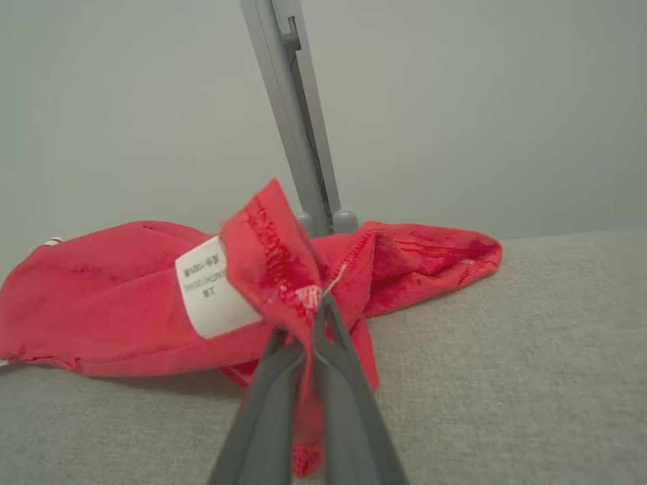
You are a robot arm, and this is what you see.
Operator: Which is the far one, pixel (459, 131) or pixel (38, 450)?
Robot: Pixel (459, 131).
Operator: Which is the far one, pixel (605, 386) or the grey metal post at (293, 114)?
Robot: The grey metal post at (293, 114).
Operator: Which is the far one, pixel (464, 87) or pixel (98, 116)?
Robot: Pixel (98, 116).
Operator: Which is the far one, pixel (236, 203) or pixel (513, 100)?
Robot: Pixel (236, 203).
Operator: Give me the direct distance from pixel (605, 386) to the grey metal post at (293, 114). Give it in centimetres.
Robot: 46 cm.
